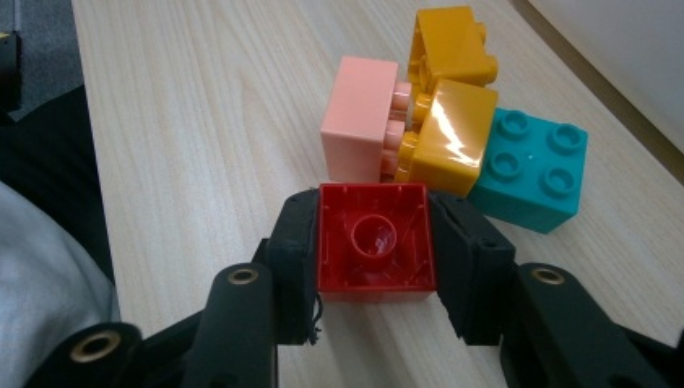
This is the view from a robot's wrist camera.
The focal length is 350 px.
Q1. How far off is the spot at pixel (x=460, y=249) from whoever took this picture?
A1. 7.7 cm

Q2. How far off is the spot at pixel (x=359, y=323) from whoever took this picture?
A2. 11.1 cm

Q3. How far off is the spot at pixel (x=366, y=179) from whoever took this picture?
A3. 10.5 cm

